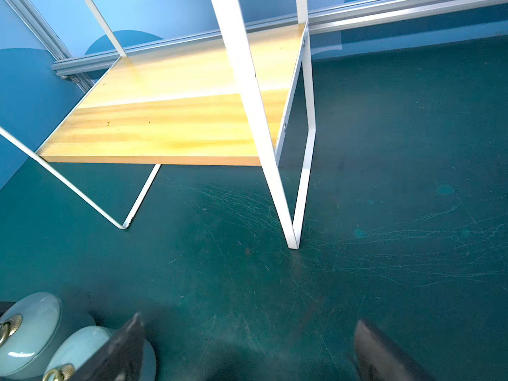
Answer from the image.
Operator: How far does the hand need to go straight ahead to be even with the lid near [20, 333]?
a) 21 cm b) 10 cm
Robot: b) 10 cm
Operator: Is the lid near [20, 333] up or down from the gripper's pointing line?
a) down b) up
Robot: a) down
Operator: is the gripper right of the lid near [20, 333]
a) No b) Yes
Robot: b) Yes
